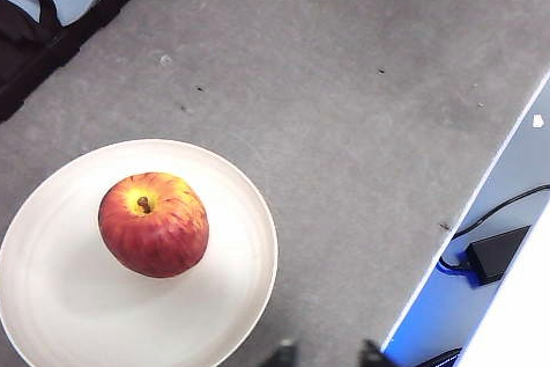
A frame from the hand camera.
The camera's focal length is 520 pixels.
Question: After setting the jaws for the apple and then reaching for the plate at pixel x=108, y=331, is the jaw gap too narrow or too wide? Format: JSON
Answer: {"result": "too narrow"}

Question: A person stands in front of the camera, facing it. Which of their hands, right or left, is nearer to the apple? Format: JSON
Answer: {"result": "right"}

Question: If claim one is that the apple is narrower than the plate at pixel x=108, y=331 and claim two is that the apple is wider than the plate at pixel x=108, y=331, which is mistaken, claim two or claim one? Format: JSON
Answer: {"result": "claim two"}

